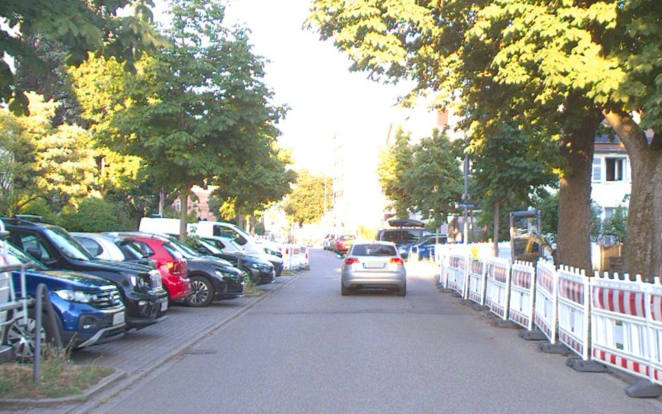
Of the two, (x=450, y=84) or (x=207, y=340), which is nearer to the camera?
(x=207, y=340)

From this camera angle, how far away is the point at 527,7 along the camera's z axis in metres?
18.3

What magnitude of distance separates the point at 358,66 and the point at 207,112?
30.2 ft

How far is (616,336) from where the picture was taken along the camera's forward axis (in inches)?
470

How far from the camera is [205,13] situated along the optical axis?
28633 millimetres

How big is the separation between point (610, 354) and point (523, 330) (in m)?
4.71

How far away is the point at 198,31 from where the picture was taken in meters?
28.6

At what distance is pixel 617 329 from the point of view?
11.9 metres

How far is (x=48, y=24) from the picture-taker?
1005 cm

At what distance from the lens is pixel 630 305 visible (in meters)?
11.3

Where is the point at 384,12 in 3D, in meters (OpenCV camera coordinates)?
(1.10, -3.75, 21.23)

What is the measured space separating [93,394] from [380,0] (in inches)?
442

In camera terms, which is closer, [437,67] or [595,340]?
[595,340]

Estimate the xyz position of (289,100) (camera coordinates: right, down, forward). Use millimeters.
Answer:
(-1174, -2904, 30279)

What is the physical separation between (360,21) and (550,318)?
7122 mm

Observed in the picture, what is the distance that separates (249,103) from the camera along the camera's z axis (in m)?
28.2

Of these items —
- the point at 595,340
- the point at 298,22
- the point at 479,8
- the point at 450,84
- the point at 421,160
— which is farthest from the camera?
the point at 421,160

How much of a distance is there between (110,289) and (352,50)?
27.5ft

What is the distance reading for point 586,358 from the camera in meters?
12.5

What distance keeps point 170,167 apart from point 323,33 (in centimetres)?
758

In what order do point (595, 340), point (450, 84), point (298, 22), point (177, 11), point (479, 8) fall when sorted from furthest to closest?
point (177, 11) > point (450, 84) > point (479, 8) > point (298, 22) > point (595, 340)

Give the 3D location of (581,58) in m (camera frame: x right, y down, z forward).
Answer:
(4.58, -2.60, 18.78)
